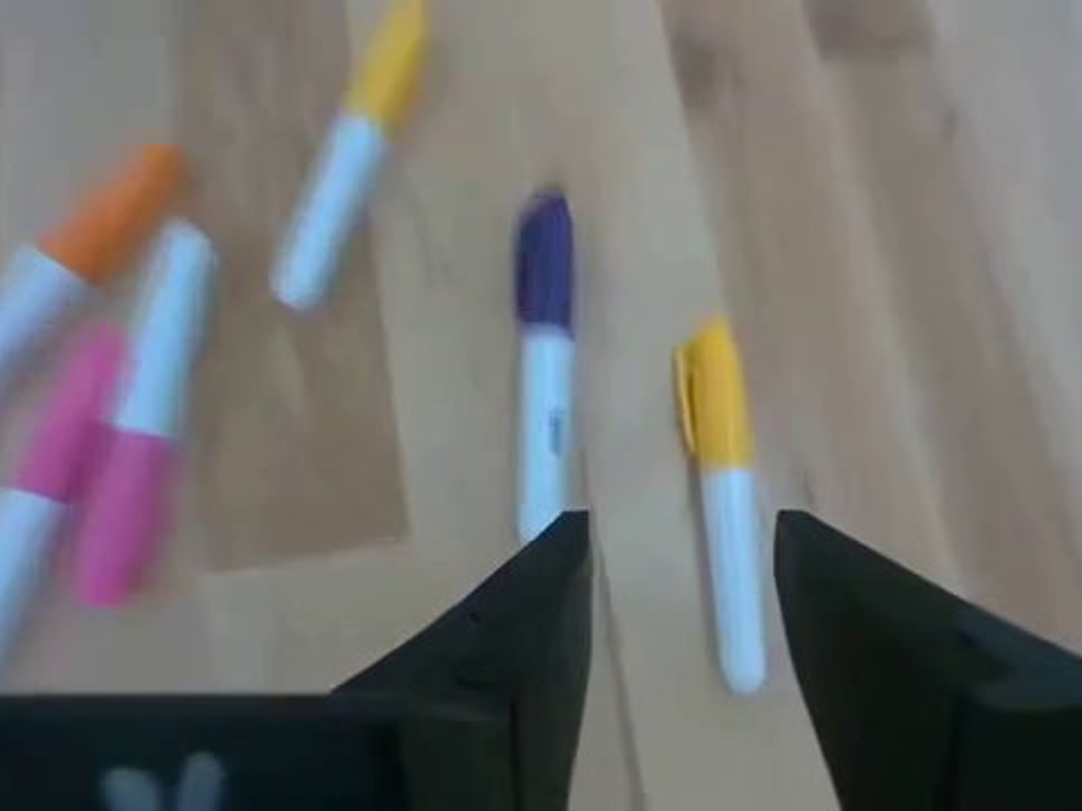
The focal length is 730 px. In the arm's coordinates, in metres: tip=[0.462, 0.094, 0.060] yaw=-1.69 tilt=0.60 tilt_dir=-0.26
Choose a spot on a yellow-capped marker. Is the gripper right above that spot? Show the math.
Yellow-capped marker: pixel (722, 508)
Where the gripper would land: (631, 552)
Offset right in the image ≈ 0.021 m
Offset up in the image ≈ 0.011 m
Image right, in the arm's axes = (cos(yaw), sin(yaw)) = (cos(-1.69), sin(-1.69)) = (-0.119, -0.993)
Image up, in the arm's axes = (-sin(yaw), cos(yaw)) = (0.993, -0.119)
Move = offset right × image right + offset up × image up = 0.021 × (-0.119, -0.993) + 0.011 × (0.993, -0.119) = (0.008, -0.022) m
Goal = tip + move = (0.462, 0.094) + (0.008, -0.022) = (0.470, 0.072) m
Distance to move = √(0.008² + (-0.022)²) = 0.023 m
Lined up (within 0.02 m)? 0.023 ≥ 0.02, so no
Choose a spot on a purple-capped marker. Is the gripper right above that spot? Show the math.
Purple-capped marker: pixel (544, 386)
Where the gripper would land: (631, 552)
Offset right in the image ≈ -0.022 m
Offset up in the image ≈ 0.038 m
Image right, in the arm's axes = (cos(yaw), sin(yaw)) = (cos(-1.69), sin(-1.69)) = (-0.119, -0.993)
Image up, in the arm's axes = (-sin(yaw), cos(yaw)) = (0.993, -0.119)
Move = offset right × image right + offset up × image up = -0.022 × (-0.119, -0.993) + 0.038 × (0.993, -0.119) = (0.040, 0.017) m
Goal = tip + move = (0.462, 0.094) + (0.040, 0.017) = (0.502, 0.111) m
Distance to move = √(0.040² + 0.017²) = 0.043 m
Lined up (within 0.02 m)? 0.043 ≥ 0.02, so no
